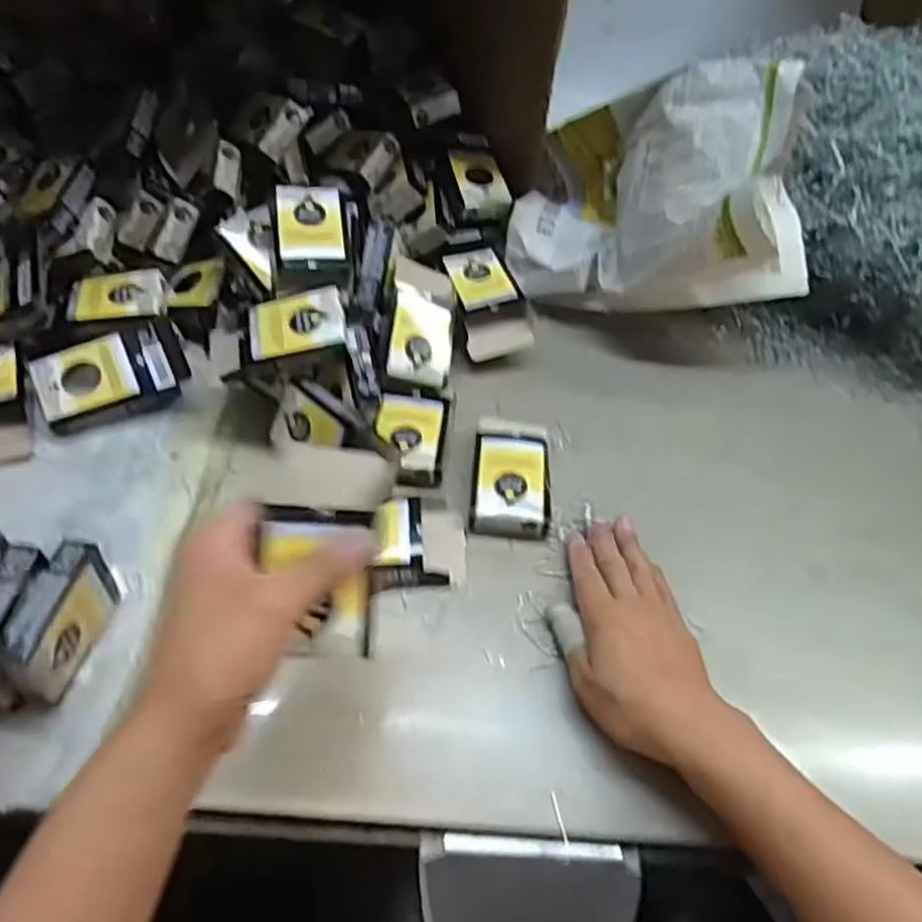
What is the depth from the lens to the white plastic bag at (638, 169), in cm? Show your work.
Edge pixels: (507, 226), (802, 226)
Physical span across the line of sight ≈ 23.0 cm
Apparent span = 802 - 507 = 295 px
Focal length ≈ 740 px
Depth = focal length * physical span / apparent span = 740 * 23.0 / 295 = 57.7 cm
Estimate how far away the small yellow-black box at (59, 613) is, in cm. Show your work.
Edge pixels: (102, 554), (15, 689)
Physical span across the line of sight ≈ 8.8 cm
Apparent span = sqrt((102 - 15)^2 + (689 - 554)^2) = 161 px
Depth = focal length * physical span / apparent span = 740 * 8.8 / 161 = 40.4 cm
